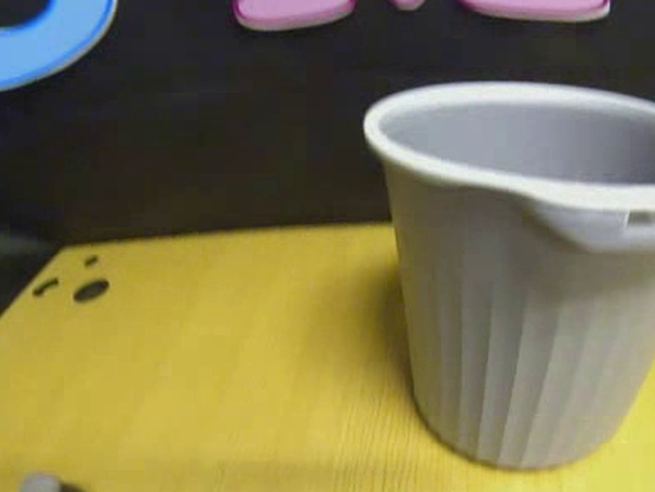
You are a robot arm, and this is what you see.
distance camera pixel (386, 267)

~624 mm

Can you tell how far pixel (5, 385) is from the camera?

~508 mm

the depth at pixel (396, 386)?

~443 mm

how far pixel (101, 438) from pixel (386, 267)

~376 mm

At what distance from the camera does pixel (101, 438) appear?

~421 mm

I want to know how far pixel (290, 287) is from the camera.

~608 mm

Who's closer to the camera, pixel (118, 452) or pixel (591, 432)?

pixel (591, 432)

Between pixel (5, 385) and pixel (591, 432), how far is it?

~581 mm

